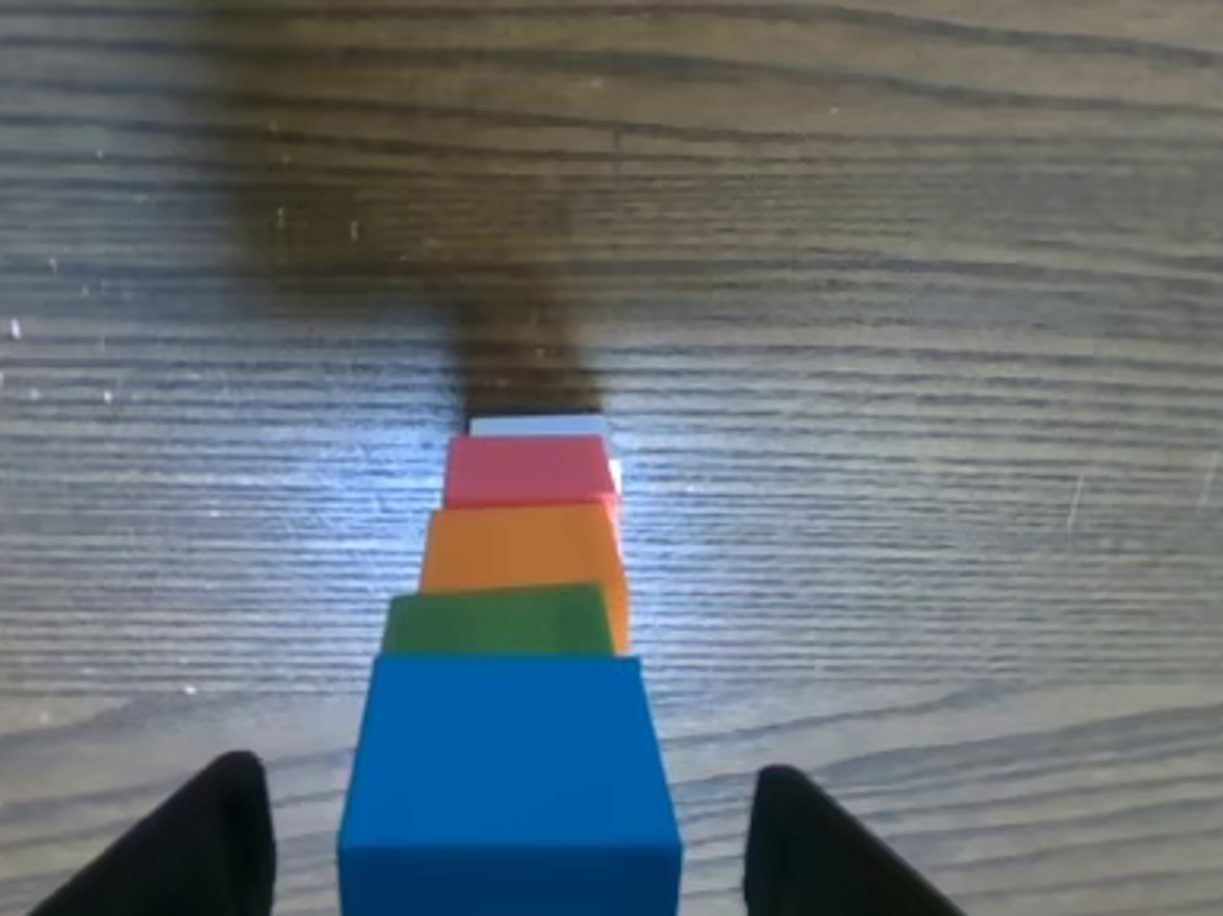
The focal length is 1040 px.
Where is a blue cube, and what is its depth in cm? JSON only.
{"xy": [505, 825], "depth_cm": 7.9}
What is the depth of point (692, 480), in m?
0.204
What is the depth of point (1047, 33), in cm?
17.6
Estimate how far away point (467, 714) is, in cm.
9.1
